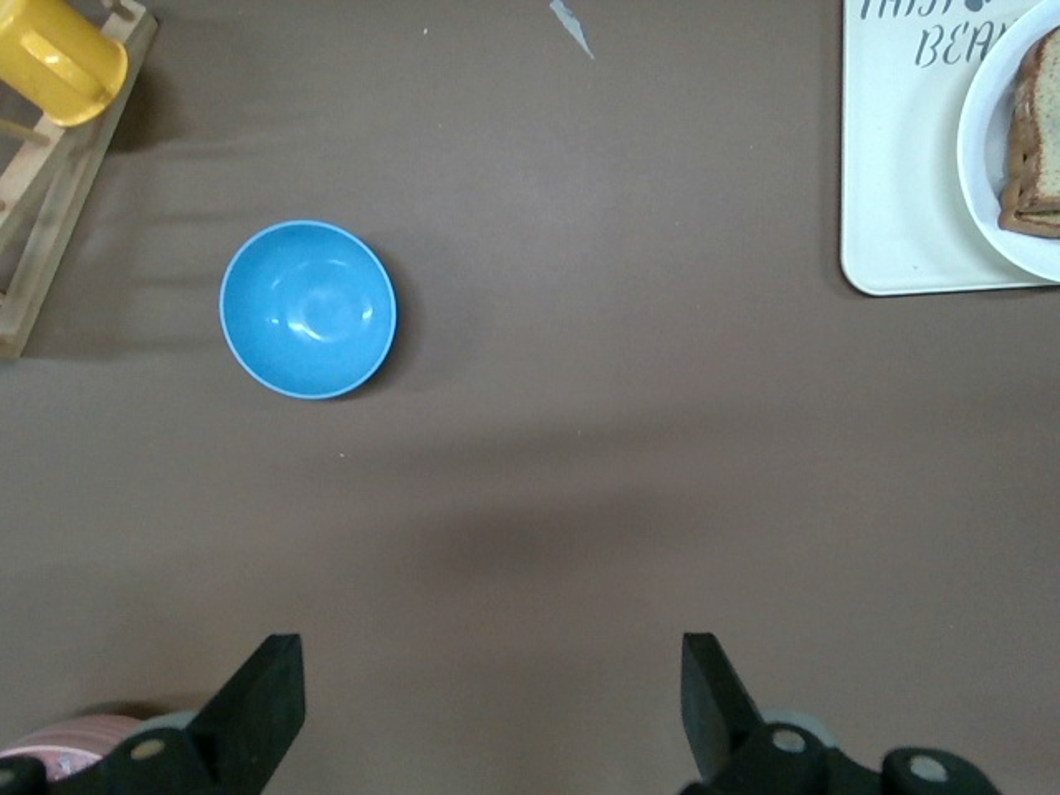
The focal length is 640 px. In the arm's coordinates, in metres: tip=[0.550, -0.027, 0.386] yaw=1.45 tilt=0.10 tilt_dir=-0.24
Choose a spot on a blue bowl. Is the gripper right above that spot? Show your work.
Blue bowl: pixel (307, 297)
Going straight down, the gripper lands at: (528, 392)
Error right in the image ≈ -0.176 m
Error up in the image ≈ 0.084 m
Image right, in the arm's axes = (cos(yaw), sin(yaw)) = (cos(1.45), sin(1.45)) = (0.121, 0.993)
Image up, in the arm's axes = (-sin(yaw), cos(yaw)) = (-0.993, 0.121)
Move = error right · image right + error up · image up = -0.176 · (0.121, 0.993) + 0.084 · (-0.993, 0.121) = (-0.105, -0.165) m
Goal = tip + move = (0.550, -0.027) + (-0.105, -0.165) = (0.445, -0.192) m
Distance to move = √((-0.105)² + (-0.165)²) = 0.196 m
Lined up (within 0.02 m)? 0.196 ≥ 0.02, so no
